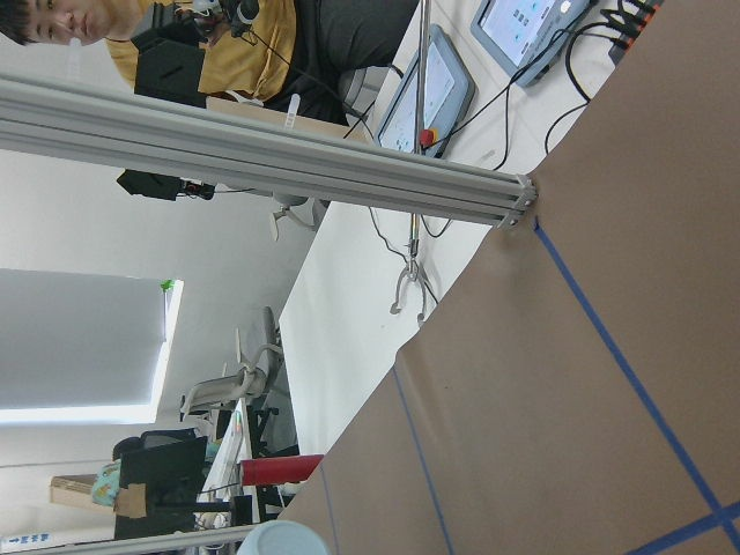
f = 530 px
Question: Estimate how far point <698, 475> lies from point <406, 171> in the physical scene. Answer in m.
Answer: approximately 0.386 m

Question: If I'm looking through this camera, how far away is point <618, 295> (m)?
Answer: approximately 0.538 m

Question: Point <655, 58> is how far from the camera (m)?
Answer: approximately 0.519 m

